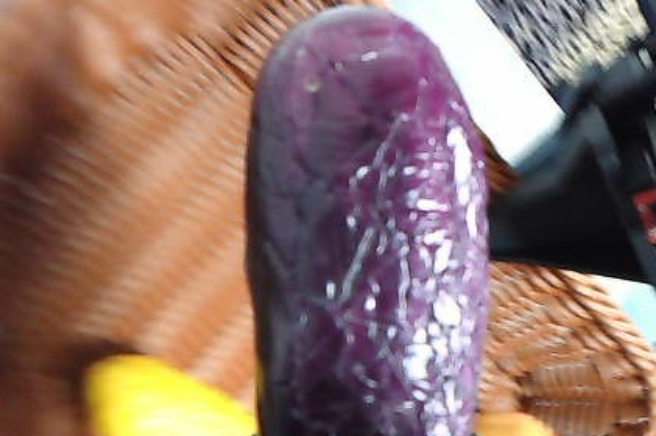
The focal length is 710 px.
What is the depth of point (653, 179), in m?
0.214
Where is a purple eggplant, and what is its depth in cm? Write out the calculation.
Pixel: (373, 338)
Endpoints: (257, 344), (482, 344)
Span in pixels = 482 - 257 = 225 px
Physical span ≈ 3.3 cm
Depth = focal length · physical span / span in pixels = 710 · 3.3 / 225 = 10.4 cm
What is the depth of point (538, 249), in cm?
25.7
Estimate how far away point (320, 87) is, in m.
0.092
